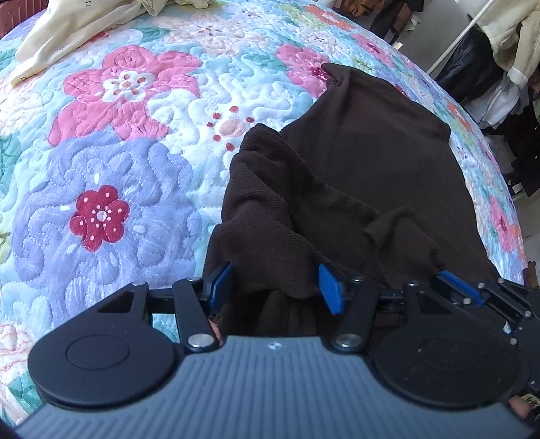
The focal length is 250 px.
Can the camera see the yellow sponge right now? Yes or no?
No

